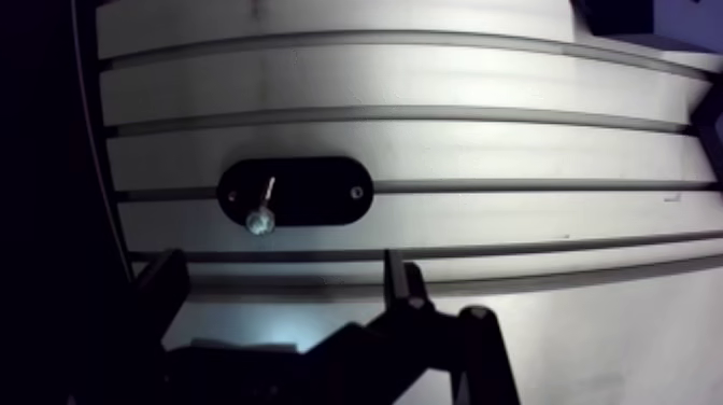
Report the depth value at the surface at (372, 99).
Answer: The camera is 258 millimetres from the surface at (372, 99).
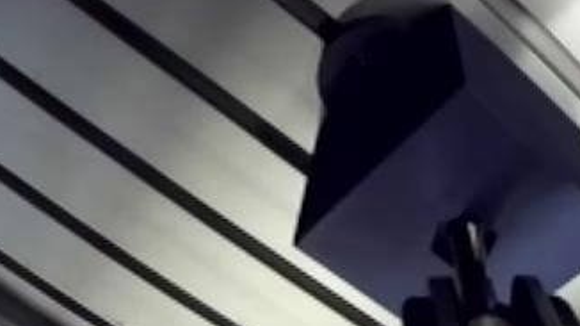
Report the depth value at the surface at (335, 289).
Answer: The camera is 312 millimetres from the surface at (335, 289).
